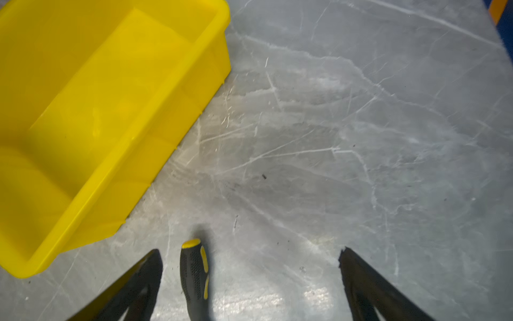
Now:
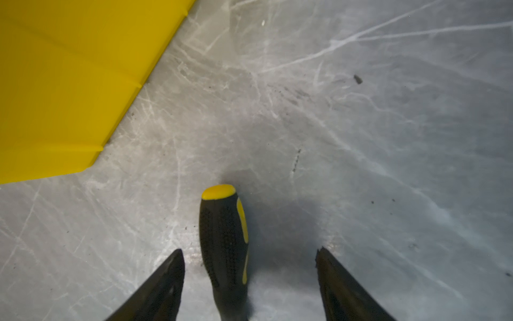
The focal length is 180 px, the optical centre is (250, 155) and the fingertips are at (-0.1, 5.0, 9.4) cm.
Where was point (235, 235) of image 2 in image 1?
[199, 267]
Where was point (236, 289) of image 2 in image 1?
[200, 300]
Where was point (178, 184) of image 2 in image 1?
[169, 240]
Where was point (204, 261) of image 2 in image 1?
[182, 288]
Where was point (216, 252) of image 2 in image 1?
[188, 279]
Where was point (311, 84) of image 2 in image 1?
[241, 179]
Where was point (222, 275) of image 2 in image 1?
[192, 292]
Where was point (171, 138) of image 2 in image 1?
[166, 212]
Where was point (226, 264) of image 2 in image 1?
[194, 285]
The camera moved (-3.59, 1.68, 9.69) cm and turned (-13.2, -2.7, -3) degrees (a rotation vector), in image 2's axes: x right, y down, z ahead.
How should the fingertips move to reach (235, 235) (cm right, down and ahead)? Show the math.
In image 1: (199, 267)
Lens distortion: small
Without the rotation = (199, 267) rotated by (13.2, 2.7, 3) degrees = (209, 213)
Disparity in x = 209 − 235 = -26 px
Pixels from centre = 209 − 250 = -41 px
Depth = (focal length × move right − pixels from centre × move ahead) / disparity = (180 × (-3.59) − (-41) × 9.69) / (-26) = (-646.2 − (-397.29)) / (-26) = -248.91 / (-26) = 9.6 cm
Right of the camera ≈ -0.8 cm
Down from the camera ≈ 4.0 cm
Offset = (right, down, depth) − fingertips = (-0.8, 4.0, 9.6) − (-0.1, 5.0, 9.4) = (-0.7, -1.0, 0.2) cm
Between the fingers? maybe
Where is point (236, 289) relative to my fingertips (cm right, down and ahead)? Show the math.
In image 1: (200, 300)
Lens distortion: small, but non-square pixels can throw off triangulation
Depth by eye ≈ 9.5 cm
Right of the camera ≈ -0.8 cm
Down from the camera ≈ 6.6 cm
Offset = (right, down, depth) − fingertips = (-0.8, 6.6, 9.5) − (-0.1, 5.0, 9.4) = (-0.7, 1.6, 0.1) cm
Between the fingers? maybe
